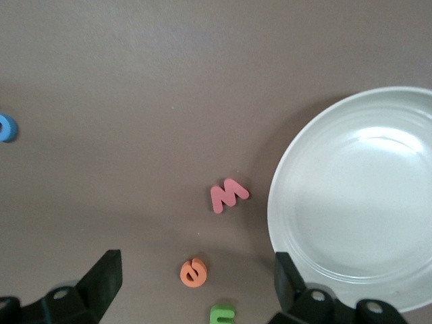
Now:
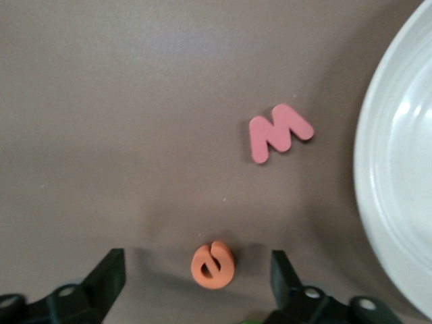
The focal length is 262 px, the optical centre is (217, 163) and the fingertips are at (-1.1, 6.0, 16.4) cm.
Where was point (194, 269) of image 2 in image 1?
[182, 275]
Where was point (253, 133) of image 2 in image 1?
[213, 196]
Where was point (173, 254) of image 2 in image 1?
[168, 267]
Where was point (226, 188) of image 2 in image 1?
[199, 227]
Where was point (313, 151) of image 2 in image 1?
[250, 204]
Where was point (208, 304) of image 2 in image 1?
[192, 296]
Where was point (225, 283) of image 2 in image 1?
[201, 284]
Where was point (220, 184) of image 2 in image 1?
[195, 225]
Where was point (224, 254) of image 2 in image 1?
[200, 267]
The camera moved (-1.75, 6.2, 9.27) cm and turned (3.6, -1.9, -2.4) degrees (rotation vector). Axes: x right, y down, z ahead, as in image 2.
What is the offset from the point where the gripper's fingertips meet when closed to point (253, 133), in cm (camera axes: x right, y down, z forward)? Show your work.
Same point in image 1: (213, 196)
Lens distortion: small
Corrected for the turn = (213, 196) rotated by (-3.6, 1.9, 2.4) degrees = (220, 213)
Shift in y = 213 - 133 = 80 px
Pixels from centre = 213 - 163 = 50 px
Depth = (focal length · move down - pixels from centre · move ahead) / shift = (262 · 6.2 - 50 · 9.27) / 80 = (1624.4 - 463.5) / 80 = 1160.9 / 80 = 14.5 cm
Right of the camera = (x - centre x) · depth / focal length = (253 - 217) · 14.5 / 262 = 2.0 cm
Down from the camera = (y - centre y) · depth / focal length = (133 - 163) · 14.5 / 262 = -1.7 cm
From the fingertips = (right, down, depth) - fingertips = (2.0, -1.7, 14.5) - (-1.1, 6.0, 16.4) = (3.1, -7.7, -1.9) cm
Between the fingers? no
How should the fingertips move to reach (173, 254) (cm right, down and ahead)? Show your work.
Same point in image 1: (168, 267)
Lens distortion: small
Corrected for the turn = (168, 267) rotated by (-3.6, 1.9, 2.4) degrees = (171, 284)
Shift in y = 284 - 254 = 30 px
Pixels from centre = 284 - 163 = 121 px
Depth = (focal length · move down - pixels from centre · move ahead) / shift = (262 · 6.2 - 121 · 9.27) / 30 = (1624.4 - 1121.67) / 30 = 502.73 / 30 = 16.8 cm
Right of the camera = (x - centre x) · depth / focal length = (173 - 217) · 16.8 / 262 = -2.8 cm
Down from the camera = (y - centre y) · depth / focal length = (254 - 163) · 16.8 / 262 = 5.8 cm
From the fingertips = (right, down, depth) - fingertips = (-2.8, 5.8, 16.8) - (-1.1, 6.0, 16.4) = (-1.7, -0.2, 0.4) cm
Between the fingers? yes
